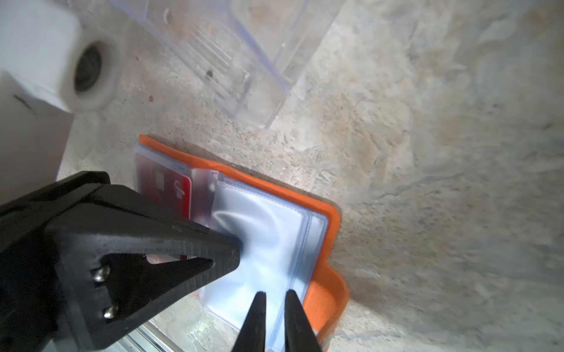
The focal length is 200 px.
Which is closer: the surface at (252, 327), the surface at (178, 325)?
the surface at (252, 327)
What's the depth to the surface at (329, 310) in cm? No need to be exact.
11 centimetres
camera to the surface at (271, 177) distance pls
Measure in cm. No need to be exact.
11 centimetres
